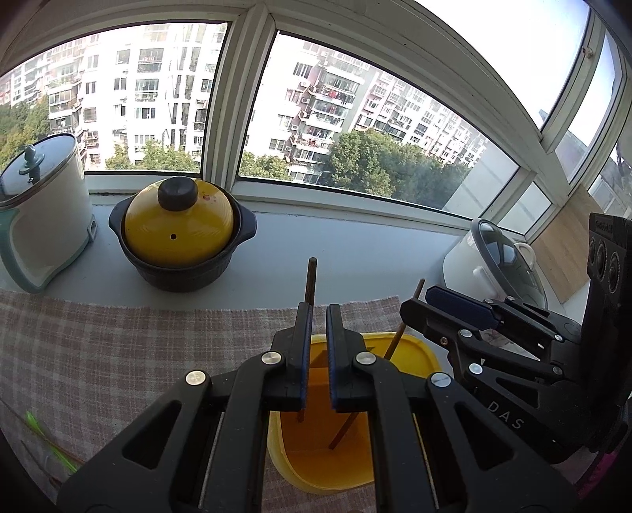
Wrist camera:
Q1. From where this photo was taken, how far away is the point at (379, 178)? Report lengths in cm.
A1. 53.4

Q2. Tell me which of the point at (421, 176) and the point at (262, 78) sits nearer to the lens.
A2. point at (262, 78)

Q3. From where this photo was taken, how far away is the point at (482, 374)? Report lengths in cm.
A3. 7.6

Q4. Distance of the point at (471, 294) from the lens? Report lengths in cm.
A4. 36.6

Q5. What is the distance between the point at (262, 78) and the point at (185, 365), measured point to point? Report lengths in cm.
A5. 40.9

Q6. Please tell me the depth of the point at (435, 206) as seen from the camera. Report lengths in cm.
A6. 66.5

